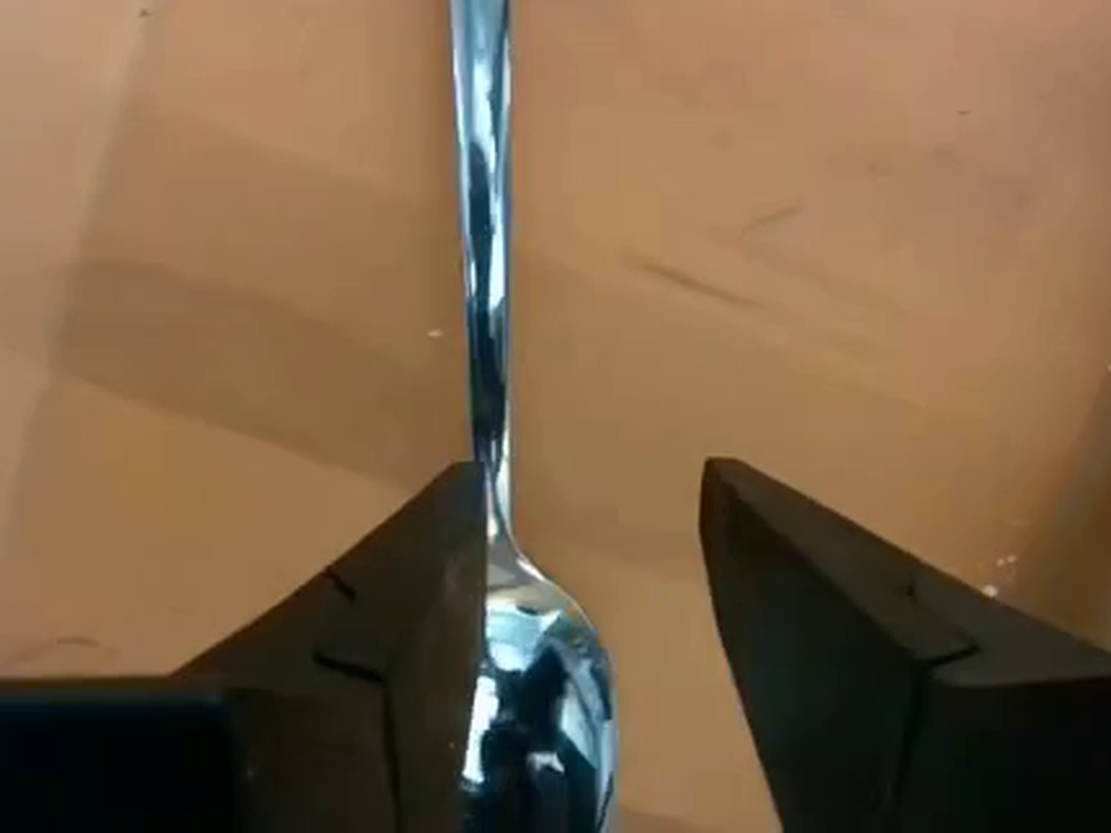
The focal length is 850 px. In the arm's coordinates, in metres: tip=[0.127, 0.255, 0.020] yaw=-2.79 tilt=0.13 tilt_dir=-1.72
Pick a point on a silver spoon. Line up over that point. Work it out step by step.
Silver spoon: at (478, 212)
Going straight down, the gripper lands at: (587, 439)
Offset right in the picture ~ -0.017 m
Offset up in the picture ~ 0.036 m
Picture right, in the arm's axes = (cos(yaw), sin(yaw)) = (cos(-2.79), sin(-2.79)) = (-0.939, -0.344)
Picture up, in the arm's axes = (-sin(yaw), cos(yaw)) = (0.344, -0.939)
Move = offset right * picture right + offset up * picture up = -0.017 * (-0.939, -0.344) + 0.036 * (0.344, -0.939) = (0.028, -0.028) m
New position = tip + move = (0.127, 0.255) + (0.028, -0.028) = (0.155, 0.227) m
Distance to move = sqrt(0.028**2 + (-0.028)**2) = 0.040 m
Already lined up (within 0.02 m)? 0.040 >= 0.02, so no
